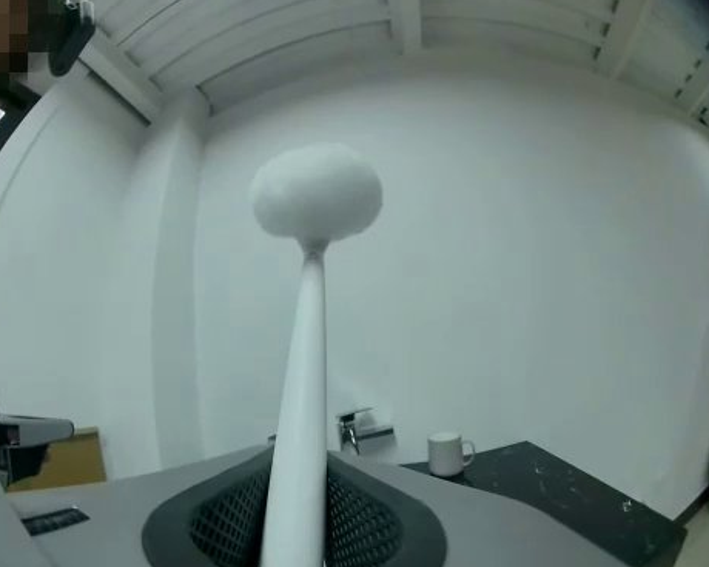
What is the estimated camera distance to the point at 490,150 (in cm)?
87.6

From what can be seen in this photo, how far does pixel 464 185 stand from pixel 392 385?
2.436ft

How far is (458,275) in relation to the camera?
0.744 metres

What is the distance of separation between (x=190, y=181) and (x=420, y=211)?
1.012 meters

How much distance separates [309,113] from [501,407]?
1405 millimetres

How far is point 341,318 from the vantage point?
73.5 centimetres

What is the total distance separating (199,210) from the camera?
35.97 inches

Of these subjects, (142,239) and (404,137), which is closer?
(142,239)

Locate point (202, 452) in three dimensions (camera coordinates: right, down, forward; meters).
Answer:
(-0.548, 0.623, 0.601)

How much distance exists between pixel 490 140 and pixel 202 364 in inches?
57.37

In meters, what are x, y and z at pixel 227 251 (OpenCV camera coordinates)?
(-0.491, -0.139, 0.833)

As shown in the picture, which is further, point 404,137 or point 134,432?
point 404,137

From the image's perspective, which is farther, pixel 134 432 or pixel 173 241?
pixel 173 241

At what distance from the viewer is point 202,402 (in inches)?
26.07

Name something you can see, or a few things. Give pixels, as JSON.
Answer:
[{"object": "brush", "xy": [318, 193]}]

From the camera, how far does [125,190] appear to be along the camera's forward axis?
0.797m

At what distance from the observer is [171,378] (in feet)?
1.956

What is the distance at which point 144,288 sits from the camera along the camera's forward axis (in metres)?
0.615
